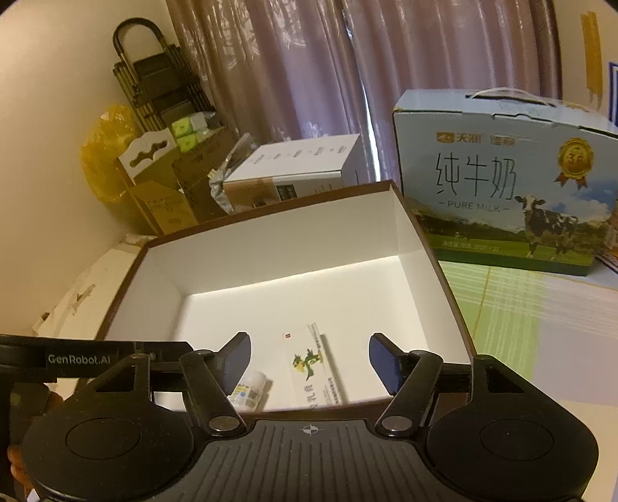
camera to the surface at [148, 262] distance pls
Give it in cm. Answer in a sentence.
The photo places the surface at [148, 262] at a depth of 36.9 cm.
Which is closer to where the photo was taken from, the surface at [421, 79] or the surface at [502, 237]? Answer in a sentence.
When the surface at [421, 79] and the surface at [502, 237] are compared by distance to the camera, the closer is the surface at [502, 237].
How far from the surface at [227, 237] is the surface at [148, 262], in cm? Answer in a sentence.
The distance from the surface at [148, 262] to the surface at [227, 237] is 12.3 cm.
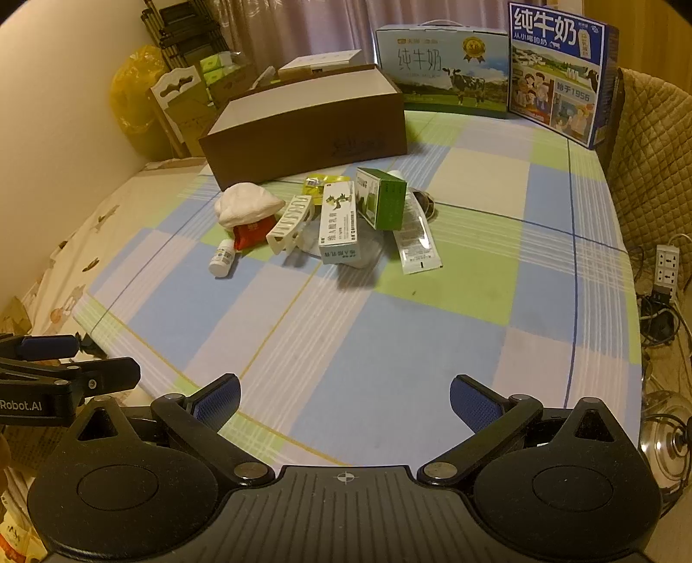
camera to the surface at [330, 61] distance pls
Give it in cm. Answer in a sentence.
The photo places the surface at [330, 61] at a depth of 59.3 cm.
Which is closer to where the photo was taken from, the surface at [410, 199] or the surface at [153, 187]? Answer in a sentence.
When the surface at [410, 199] and the surface at [153, 187] are compared by distance to the camera, the closer is the surface at [410, 199].
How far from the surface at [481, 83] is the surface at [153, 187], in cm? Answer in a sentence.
The distance from the surface at [153, 187] to the surface at [481, 83] is 144.2 cm.
